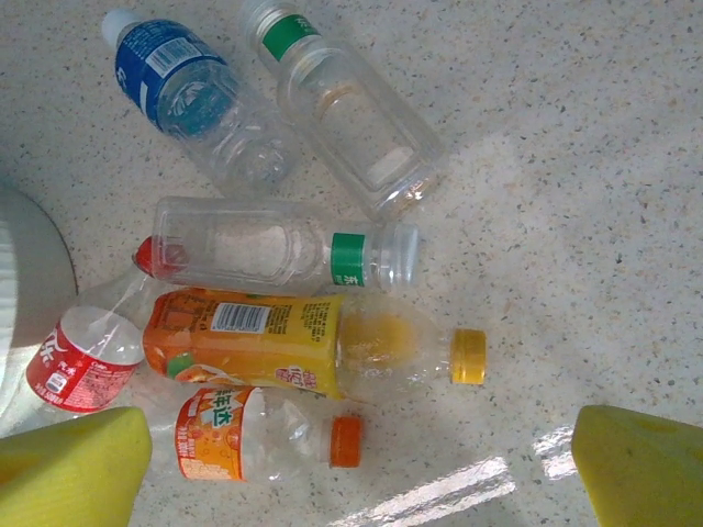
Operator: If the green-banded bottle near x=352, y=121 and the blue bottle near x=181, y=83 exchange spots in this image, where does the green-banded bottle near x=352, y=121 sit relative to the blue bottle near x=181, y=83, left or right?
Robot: Left
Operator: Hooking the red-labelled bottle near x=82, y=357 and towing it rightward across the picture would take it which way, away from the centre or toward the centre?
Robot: Toward the centre
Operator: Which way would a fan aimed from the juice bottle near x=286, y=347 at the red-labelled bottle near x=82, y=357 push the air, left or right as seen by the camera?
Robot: Left
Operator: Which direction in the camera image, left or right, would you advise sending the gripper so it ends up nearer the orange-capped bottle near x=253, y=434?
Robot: Left
